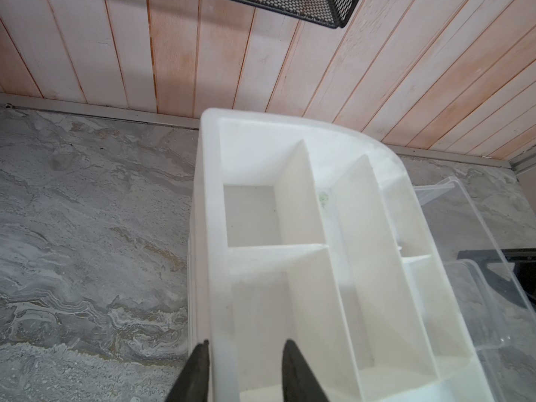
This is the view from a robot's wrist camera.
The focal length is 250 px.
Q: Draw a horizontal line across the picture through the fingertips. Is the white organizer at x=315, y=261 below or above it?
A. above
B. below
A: A
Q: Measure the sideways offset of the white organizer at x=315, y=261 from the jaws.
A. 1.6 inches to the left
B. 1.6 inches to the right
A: B
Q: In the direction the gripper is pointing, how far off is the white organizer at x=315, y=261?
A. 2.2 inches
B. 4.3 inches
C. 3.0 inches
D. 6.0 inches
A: A
